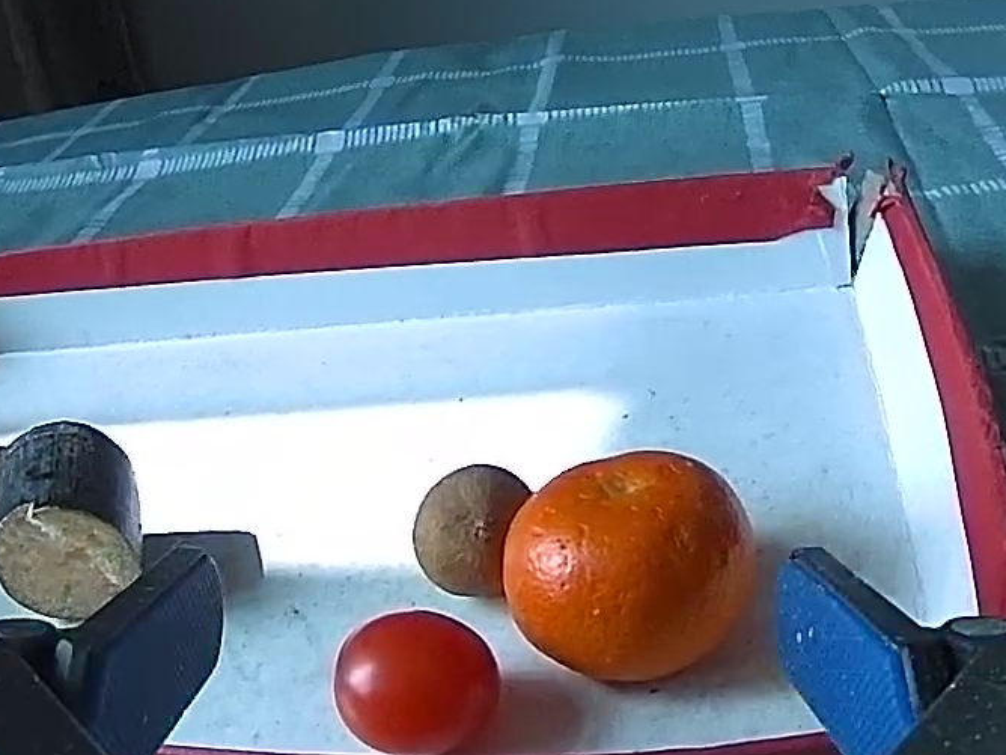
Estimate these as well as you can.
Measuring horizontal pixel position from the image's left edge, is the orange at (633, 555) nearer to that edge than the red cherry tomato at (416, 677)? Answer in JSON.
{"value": "no"}
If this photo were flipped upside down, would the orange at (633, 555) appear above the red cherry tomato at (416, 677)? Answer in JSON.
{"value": "no"}
